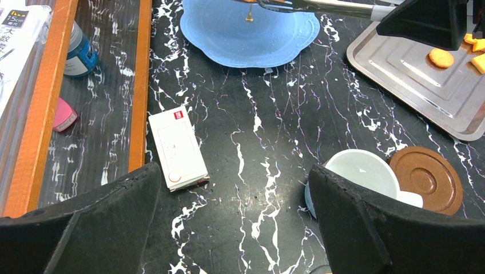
Grasp planning: width of the small white box?
(a) 22 cm
(b) 3 cm
(c) 5 cm
(d) 11 cm
c

How much does the small white box measure along its longest side?
(a) 11 cm
(b) 22 cm
(c) 85 cm
(d) 43 cm
a

Please compare the small white box and the square silver tray and say which is nearer to the camera.
(a) the small white box
(b) the square silver tray
a

Work out how far the white mug is from the camera's viewpoint.
(a) 59 cm
(b) 14 cm
(c) 29 cm
(d) 7 cm
c

